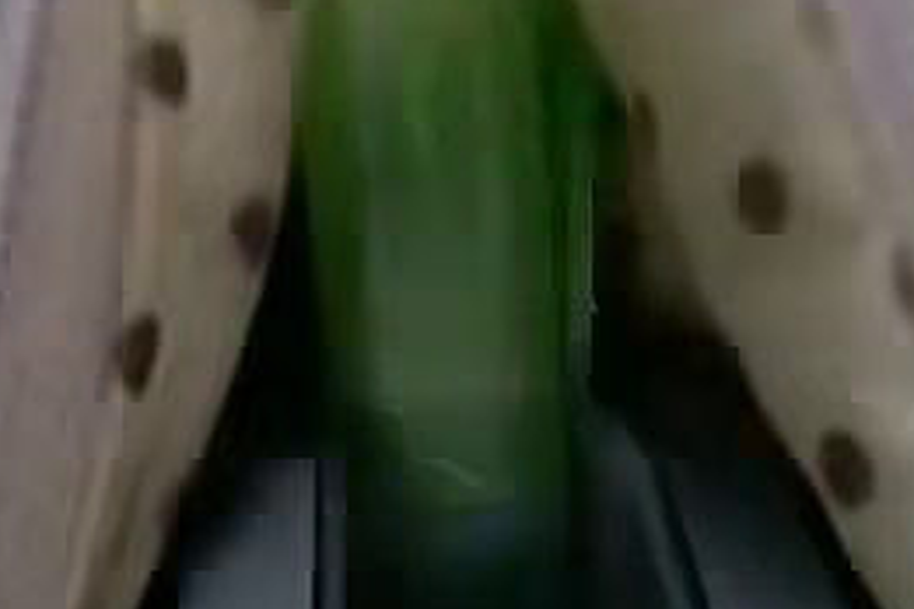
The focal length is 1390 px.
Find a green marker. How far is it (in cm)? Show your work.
Location: (446, 365)
Edges: (309, 225), (593, 225)
Size in pixels = 593 - 309 = 284 px
True size ≈ 1.5 cm
Depth = focal length * true size / size in pixels = 1390 * 1.5 / 284 = 7.3 cm
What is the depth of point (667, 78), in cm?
6.9
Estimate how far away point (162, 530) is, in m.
0.064
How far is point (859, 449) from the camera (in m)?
0.063
